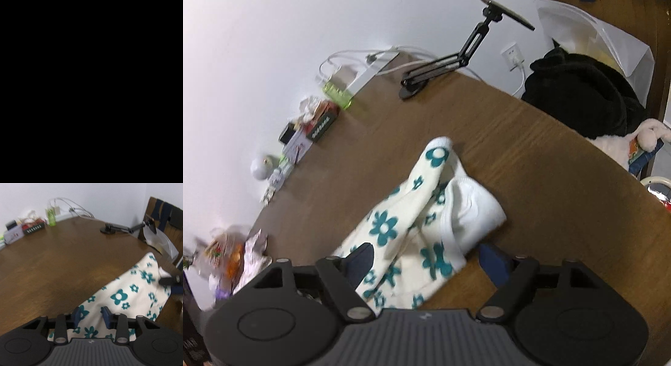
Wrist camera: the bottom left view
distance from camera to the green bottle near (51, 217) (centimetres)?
43.6 centimetres.
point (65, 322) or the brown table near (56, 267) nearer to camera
Point (65, 322).
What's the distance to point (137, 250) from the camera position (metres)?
0.308 metres.
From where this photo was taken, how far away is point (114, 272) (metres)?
0.243 metres.
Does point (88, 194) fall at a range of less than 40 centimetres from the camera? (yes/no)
No.
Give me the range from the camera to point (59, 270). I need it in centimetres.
24.8 centimetres.
